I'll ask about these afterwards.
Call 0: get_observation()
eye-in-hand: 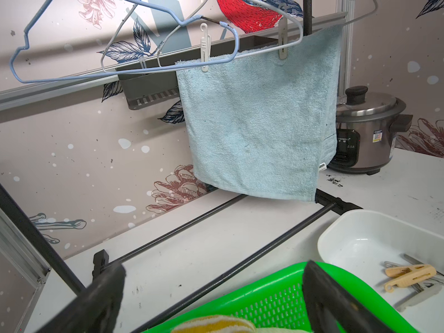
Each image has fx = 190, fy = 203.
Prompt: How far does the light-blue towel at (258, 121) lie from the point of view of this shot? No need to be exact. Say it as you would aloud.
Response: forty centimetres

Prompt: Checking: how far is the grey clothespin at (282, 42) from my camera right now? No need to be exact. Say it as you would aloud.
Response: thirty-three centimetres

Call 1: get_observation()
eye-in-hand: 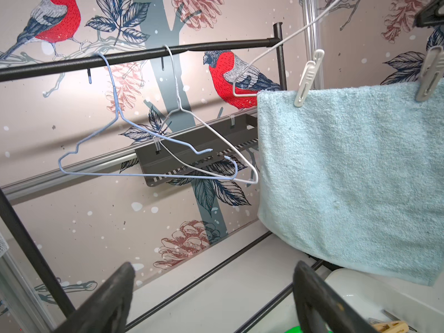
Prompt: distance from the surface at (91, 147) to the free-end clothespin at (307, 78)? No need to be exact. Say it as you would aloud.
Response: fifty-seven centimetres

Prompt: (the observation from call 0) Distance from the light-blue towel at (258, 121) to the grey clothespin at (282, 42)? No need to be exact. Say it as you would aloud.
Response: fourteen centimetres

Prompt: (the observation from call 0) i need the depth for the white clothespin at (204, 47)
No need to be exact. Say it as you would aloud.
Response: thirty-four centimetres

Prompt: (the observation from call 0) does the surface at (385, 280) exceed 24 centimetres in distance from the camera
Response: yes

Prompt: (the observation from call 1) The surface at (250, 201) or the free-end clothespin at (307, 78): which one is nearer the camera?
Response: the free-end clothespin at (307, 78)

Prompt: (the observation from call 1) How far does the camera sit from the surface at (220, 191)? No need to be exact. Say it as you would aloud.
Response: seventy-six centimetres

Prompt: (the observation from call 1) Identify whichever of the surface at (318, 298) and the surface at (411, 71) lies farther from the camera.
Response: the surface at (411, 71)

